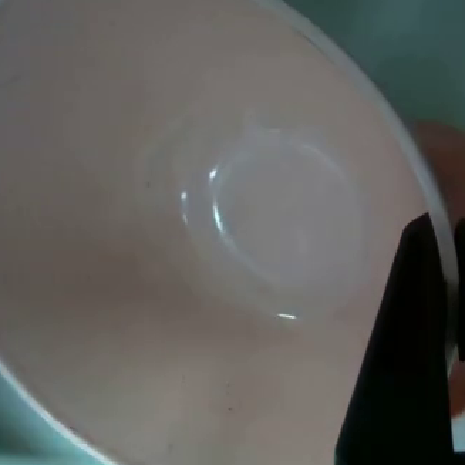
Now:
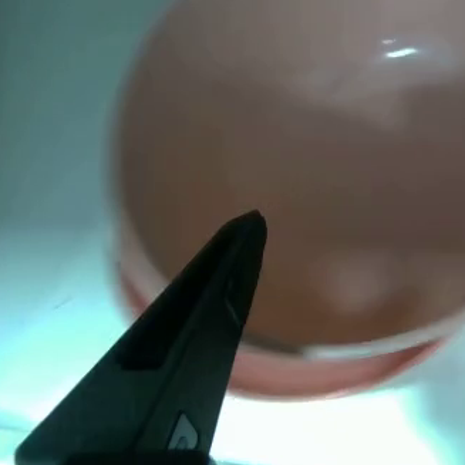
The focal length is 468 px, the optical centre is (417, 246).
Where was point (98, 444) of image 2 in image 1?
on the gripper
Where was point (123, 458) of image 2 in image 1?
on the gripper
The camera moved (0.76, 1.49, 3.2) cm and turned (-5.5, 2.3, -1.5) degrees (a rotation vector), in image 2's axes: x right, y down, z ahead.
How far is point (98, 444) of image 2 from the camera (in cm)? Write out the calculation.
In image 1: it moves with the camera, so can't triangulate
Estimated depth ≈ 6.2 cm
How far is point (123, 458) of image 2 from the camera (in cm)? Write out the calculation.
In image 1: it moves with the camera, so can't triangulate
Estimated depth ≈ 6.0 cm
